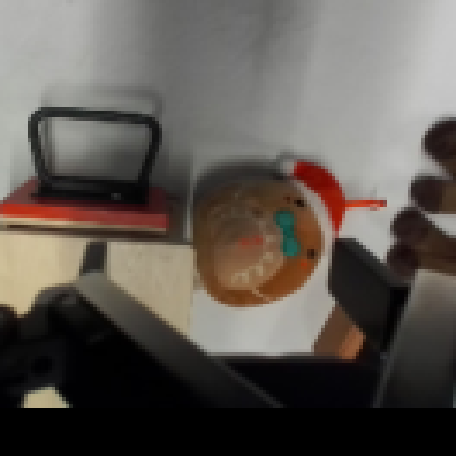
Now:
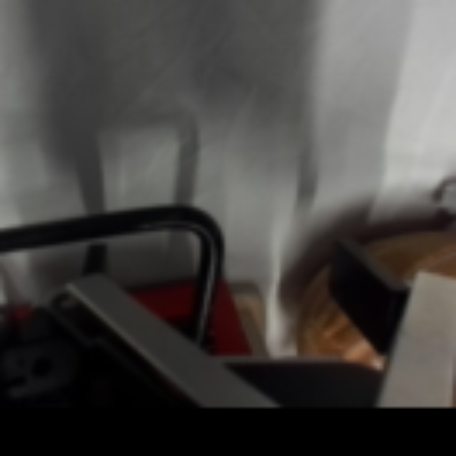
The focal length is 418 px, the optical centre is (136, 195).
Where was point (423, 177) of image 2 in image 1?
[267, 155]
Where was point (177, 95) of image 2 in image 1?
[155, 83]
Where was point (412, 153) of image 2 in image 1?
[261, 140]
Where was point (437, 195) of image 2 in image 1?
[274, 167]
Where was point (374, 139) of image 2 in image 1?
[243, 128]
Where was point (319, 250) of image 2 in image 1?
[214, 186]
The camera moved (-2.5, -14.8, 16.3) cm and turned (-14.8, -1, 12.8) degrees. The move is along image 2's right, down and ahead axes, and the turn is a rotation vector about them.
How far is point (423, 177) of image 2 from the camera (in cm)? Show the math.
Match in image 1: (267, 155)
Lens distortion: small
With the camera's turn undone = (267, 155) rotated by (14.8, 1, -12.8) degrees = (259, 9)
Disparity in y = 9 - 177 = -168 px
Pixels from centre = 9 - 195 = -186 px
Depth = (focal length * move down - pixels from centre * move ahead) / disparity = (418 * (-14.8) - (-186) * 16.3) / (-168) = (-6186.4 - (-3031.8)) / (-168) = -3154.6 / (-168) = 18.8 cm
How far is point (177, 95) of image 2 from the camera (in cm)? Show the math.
Match in image 1: (155, 83)
Lens distortion: small
With the camera's turn undone = (155, 83) rotated by (14.8, 1, -12.8) degrees = (124, -46)
Disparity in y = -46 - 95 = -141 px
Pixels from centre = -46 - 195 = -241 px
Depth = (focal length * move down - pixels from centre * move ahead) / disparity = (418 * (-14.8) - (-241) * 16.3) / (-141) = (-6186.4 - (-3928.3)) / (-141) = -2258.1 / (-141) = 16.0 cm
